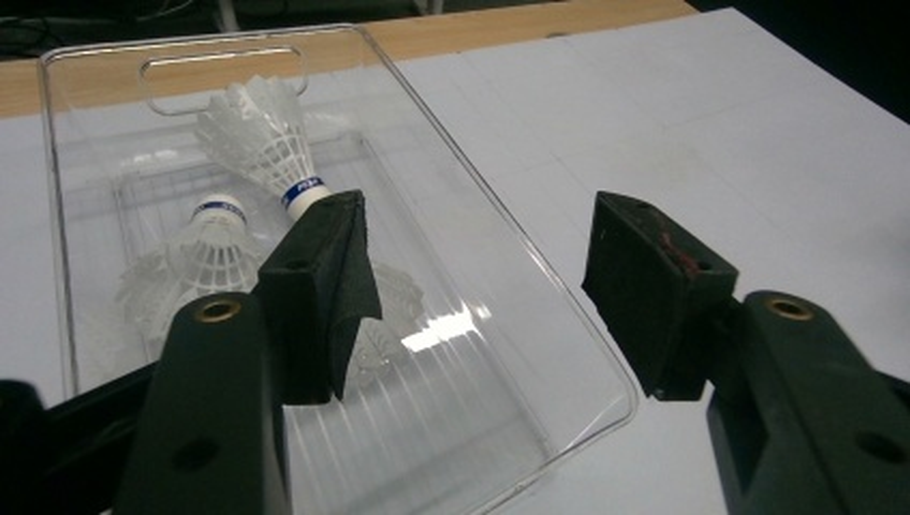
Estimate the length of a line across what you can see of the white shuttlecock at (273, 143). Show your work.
Real size ≈ 4.9 cm
Edges: (241, 175), (302, 115)
Size in pixels = √((302 − 241)² + (175 − 115)²) = 86 px
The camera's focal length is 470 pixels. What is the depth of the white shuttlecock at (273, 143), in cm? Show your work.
Distance from the camera = focal length × real size / size in pixels = 470 × 4.9 / 86 = 26.8 cm
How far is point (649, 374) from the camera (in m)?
0.09
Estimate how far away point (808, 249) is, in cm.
33.6
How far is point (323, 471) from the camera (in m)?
0.20
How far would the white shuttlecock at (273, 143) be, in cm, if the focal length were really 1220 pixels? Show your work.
Distance from the camera = focal length × real size / size in pixels = 1220 × 4.9 / 86 = 69.5 cm
